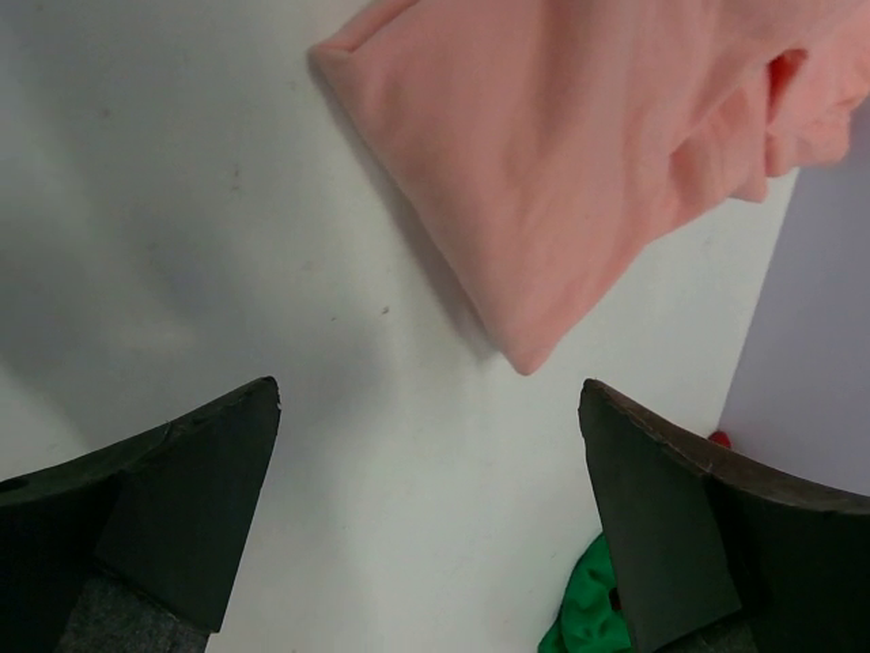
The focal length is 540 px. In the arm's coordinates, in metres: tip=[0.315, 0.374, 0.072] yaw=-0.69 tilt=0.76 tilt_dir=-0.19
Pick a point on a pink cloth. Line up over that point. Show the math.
Pink cloth: at (551, 132)
Spot straight below the gripper: (326, 311)
Error right in the picture ≈ 0.076 m
Error up in the picture ≈ 0.055 m
Picture right, in the arm's axes = (cos(yaw), sin(yaw)) = (cos(-0.69), sin(-0.69)) = (0.771, -0.637)
Picture up, in the arm's axes = (-sin(yaw), cos(yaw)) = (0.637, 0.771)
Move = error right × picture right + error up × picture up = 0.076 × (0.771, -0.637) + 0.055 × (0.637, 0.771) = (0.094, -0.006) m
Target = tip + move = (0.315, 0.374) + (0.094, -0.006) = (0.409, 0.368) m
Length of the move = √(0.094² + (-0.006)²) = 0.094 m
Lined up before moving (within 0.02 m)? 0.094 ≥ 0.02, so no
